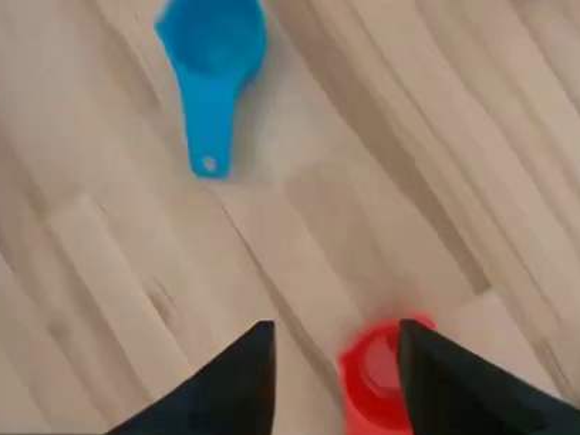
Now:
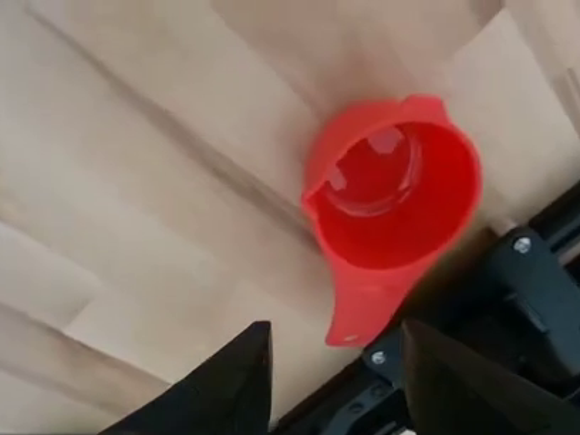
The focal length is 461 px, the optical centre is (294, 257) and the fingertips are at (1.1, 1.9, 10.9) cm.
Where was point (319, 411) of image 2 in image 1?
out of view
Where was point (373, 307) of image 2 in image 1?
out of view
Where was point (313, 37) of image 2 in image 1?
[372, 277]
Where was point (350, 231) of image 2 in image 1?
[366, 395]
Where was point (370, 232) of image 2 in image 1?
[380, 402]
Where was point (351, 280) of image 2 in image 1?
[357, 428]
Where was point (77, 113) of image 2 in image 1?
[233, 279]
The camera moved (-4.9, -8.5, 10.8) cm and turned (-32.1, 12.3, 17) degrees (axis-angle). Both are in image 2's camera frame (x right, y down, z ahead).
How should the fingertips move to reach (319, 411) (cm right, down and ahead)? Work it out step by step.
Same point in image 1: out of view, so can't triangulate
Depth ≈ 32.5 cm
Right of the camera = (x − centre x) × depth / focal length = (319 − 294) × 32.5 / 461 = 1.8 cm
Down from the camera = (y − centre y) × depth / focal length = (411 − 257) × 32.5 / 461 = 10.9 cm
Offset = (right, down, depth) − fingertips = (1.8, 10.9, 32.5) − (1.1, 1.9, 10.9) = (0.7, 9.0, 21.6) cm
Between the fingers? no
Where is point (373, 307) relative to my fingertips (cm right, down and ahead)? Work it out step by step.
Same point in image 1: out of view, so can't triangulate
Depth ≈ 24.5 cm
Right of the camera = (x − centre x) × depth / focal length = (373 − 294) × 24.5 / 461 = 4.2 cm
Down from the camera = (y − centre y) × depth / focal length = (307 − 257) × 24.5 / 461 = 2.7 cm
Offset = (right, down, depth) − fingertips = (4.2, 2.7, 24.5) − (1.1, 1.9, 10.9) = (3.1, 0.8, 13.6) cm
Between the fingers? no
